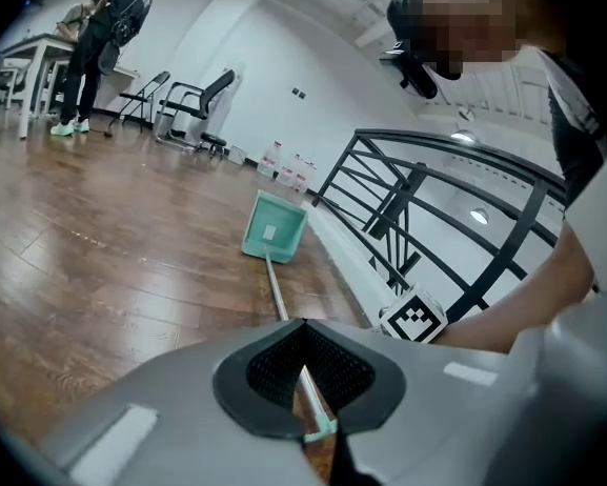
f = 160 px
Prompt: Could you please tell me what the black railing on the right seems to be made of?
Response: The black railing seems to be made of painted metal.

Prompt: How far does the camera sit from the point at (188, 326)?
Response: 29.3 cm

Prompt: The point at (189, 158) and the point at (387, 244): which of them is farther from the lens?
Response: the point at (387, 244)

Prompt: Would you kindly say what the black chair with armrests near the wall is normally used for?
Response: It is normally used for sitting on.

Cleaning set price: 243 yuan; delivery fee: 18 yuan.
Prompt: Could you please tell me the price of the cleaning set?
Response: 243 yuan

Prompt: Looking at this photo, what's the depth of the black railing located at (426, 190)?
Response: 316.4 cm

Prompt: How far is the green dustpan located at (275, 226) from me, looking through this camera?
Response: 67.2 cm

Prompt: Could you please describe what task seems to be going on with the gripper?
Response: The gripper seems to be picking up or holding a long-handled dustpan by its handle.

